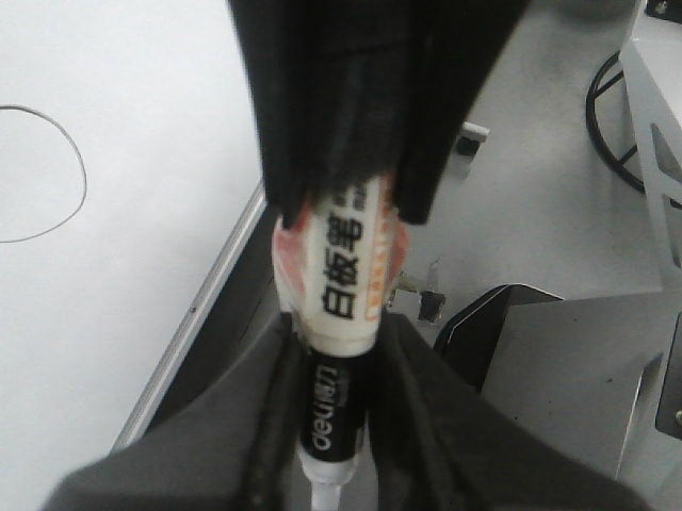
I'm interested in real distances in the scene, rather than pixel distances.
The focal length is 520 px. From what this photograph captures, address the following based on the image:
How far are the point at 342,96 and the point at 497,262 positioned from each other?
3.699 ft

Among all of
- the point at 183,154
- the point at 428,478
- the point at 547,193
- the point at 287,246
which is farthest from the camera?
the point at 547,193

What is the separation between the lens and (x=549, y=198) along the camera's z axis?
1.206 meters

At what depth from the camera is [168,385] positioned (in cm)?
41.5

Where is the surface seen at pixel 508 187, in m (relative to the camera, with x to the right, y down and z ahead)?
(0.390, -0.103, 1.225)

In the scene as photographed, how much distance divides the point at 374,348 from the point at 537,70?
141.8 cm

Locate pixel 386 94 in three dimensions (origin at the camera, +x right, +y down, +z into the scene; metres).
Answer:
(0.006, -0.020, 0.075)

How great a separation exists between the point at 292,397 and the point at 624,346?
1.707 ft

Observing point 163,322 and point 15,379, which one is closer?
point 15,379

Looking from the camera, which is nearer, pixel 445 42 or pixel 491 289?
pixel 445 42

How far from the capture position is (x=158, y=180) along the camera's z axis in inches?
15.23

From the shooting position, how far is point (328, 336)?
100 mm

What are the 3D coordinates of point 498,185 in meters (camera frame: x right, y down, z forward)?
(0.367, -0.108, 1.229)

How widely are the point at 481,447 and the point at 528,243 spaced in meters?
1.168

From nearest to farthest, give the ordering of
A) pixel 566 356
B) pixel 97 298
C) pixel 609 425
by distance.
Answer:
1. pixel 97 298
2. pixel 609 425
3. pixel 566 356

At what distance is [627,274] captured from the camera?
43.95 inches

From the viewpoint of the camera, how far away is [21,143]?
0.320 m

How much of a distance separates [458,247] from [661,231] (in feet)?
2.207

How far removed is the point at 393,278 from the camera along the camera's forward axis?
0.104 m

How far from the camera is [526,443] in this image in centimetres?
6.6

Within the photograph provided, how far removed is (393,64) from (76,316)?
1.148ft

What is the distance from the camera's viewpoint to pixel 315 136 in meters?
0.081

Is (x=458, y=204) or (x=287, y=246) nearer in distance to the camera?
(x=287, y=246)
